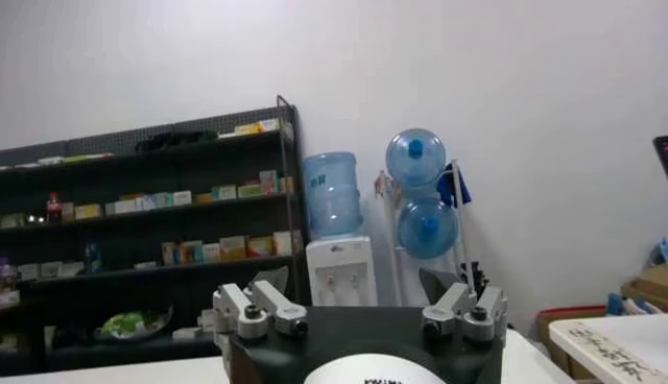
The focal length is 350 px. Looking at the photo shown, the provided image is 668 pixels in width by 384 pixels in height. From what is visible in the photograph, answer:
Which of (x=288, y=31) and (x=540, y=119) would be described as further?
(x=288, y=31)

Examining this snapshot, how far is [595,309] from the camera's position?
1777 millimetres

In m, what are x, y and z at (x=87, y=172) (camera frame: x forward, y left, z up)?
(2.043, 1.499, 0.142)

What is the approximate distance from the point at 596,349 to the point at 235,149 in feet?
6.019

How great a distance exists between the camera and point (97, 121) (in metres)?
2.172

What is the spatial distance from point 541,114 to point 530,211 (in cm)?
53.7

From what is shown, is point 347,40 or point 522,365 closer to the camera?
point 522,365

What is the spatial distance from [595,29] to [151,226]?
2768mm

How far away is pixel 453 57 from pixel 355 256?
4.132 feet

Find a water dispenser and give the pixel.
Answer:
(336, 266)

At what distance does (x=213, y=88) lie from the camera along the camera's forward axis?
6.864ft

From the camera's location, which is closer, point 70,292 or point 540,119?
point 540,119

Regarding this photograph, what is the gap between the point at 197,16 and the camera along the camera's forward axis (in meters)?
2.116

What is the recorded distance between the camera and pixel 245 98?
2.067 meters

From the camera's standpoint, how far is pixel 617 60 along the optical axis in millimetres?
1844

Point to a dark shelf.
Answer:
(146, 240)

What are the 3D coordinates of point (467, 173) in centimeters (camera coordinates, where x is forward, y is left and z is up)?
(191.4, -72.4, 12.6)

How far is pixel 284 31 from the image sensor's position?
2.050m

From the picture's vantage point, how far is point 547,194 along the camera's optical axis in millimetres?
1865
